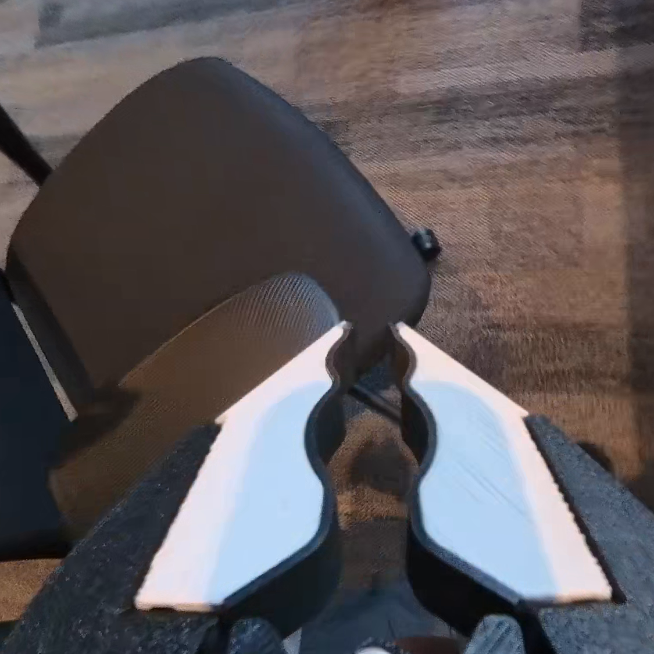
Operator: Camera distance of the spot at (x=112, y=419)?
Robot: The camera is 346 mm from the spot at (x=112, y=419).
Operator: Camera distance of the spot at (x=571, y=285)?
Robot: The camera is 897 mm from the spot at (x=571, y=285).
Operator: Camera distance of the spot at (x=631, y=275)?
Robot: The camera is 865 mm from the spot at (x=631, y=275).
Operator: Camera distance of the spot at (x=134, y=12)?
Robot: The camera is 1515 mm from the spot at (x=134, y=12).
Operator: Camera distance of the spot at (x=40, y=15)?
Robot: The camera is 1638 mm from the spot at (x=40, y=15).
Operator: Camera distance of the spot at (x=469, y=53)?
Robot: The camera is 1127 mm from the spot at (x=469, y=53).
